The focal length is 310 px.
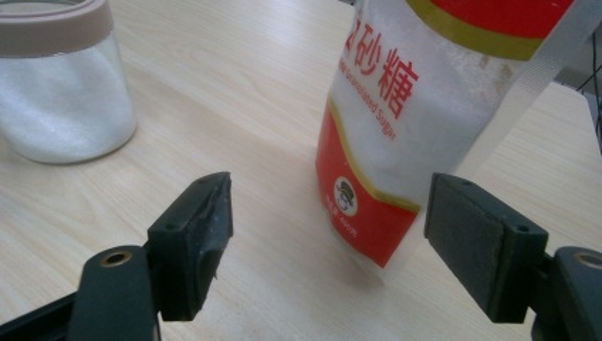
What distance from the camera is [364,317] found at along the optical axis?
16.4cm

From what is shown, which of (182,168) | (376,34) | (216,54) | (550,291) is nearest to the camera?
(550,291)

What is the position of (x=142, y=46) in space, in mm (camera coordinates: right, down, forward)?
(-168, -134, 328)

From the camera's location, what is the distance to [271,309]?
0.159 metres

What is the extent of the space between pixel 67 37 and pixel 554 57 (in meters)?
0.206

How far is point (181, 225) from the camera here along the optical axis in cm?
6.7

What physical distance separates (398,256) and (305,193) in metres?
0.079

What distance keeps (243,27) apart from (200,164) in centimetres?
25.4

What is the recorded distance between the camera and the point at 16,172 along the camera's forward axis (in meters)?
0.193

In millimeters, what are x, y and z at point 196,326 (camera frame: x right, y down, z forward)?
(-50, 75, 149)

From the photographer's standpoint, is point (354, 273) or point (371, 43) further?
point (354, 273)

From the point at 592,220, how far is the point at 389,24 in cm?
26.6

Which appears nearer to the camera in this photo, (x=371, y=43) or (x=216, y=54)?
(x=371, y=43)

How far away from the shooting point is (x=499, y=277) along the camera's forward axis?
7.0 cm

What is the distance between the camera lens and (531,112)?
37.1 cm

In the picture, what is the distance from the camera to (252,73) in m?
0.324

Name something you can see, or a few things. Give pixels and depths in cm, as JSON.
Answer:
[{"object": "bag", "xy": [396, 121], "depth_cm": 12.8}, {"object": "jar", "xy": [60, 85], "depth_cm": 16.9}]

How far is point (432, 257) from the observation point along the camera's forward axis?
0.199m
